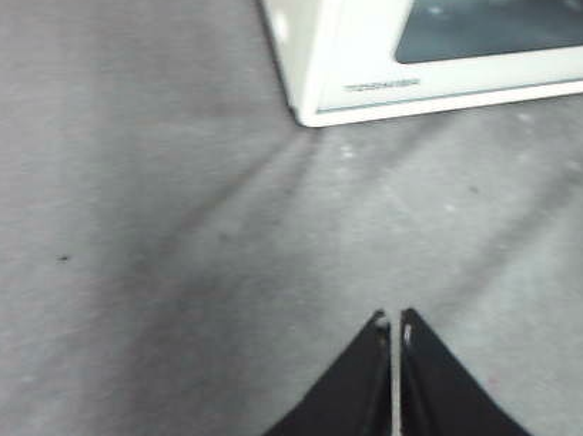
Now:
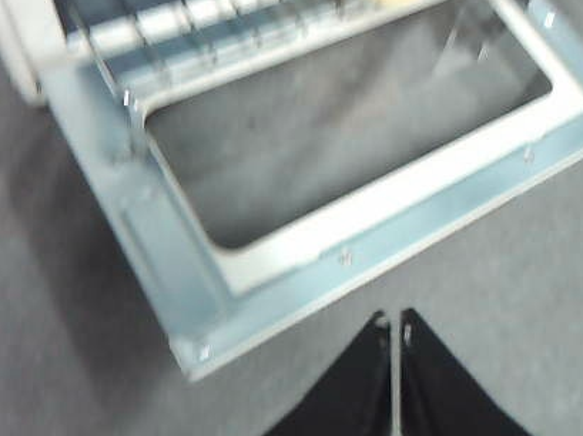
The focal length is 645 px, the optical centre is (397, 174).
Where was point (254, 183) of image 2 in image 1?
[469, 247]
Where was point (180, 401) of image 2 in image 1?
out of view
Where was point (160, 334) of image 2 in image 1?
hidden
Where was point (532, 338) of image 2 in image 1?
out of view
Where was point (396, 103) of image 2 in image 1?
out of view
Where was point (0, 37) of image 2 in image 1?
[311, 63]
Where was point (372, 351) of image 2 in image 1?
on the gripper
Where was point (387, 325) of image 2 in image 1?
on the gripper
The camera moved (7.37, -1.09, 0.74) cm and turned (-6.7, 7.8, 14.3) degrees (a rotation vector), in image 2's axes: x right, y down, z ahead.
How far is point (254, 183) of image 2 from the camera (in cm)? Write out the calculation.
In image 1: (469, 247)
Lens distortion: small
Corrected for the turn = (469, 247) rotated by (6.7, -7.8, -14.3) degrees = (388, 163)
Shift in x = 388 - 254 = 134 px
Pixels from centre = 388 - 397 = -9 px
Depth = (focal length * move right - pixels from centre * move ahead) / shift = (645 * 7.37 - (-9) * 0.74) / 134 = (4753.65 - (-6.66)) / 134 = 4760.31 / 134 = 35.5 cm
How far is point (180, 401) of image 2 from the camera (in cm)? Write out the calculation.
In image 1: out of view, so can't triangulate
Depth by eye ≈ 30.1 cm
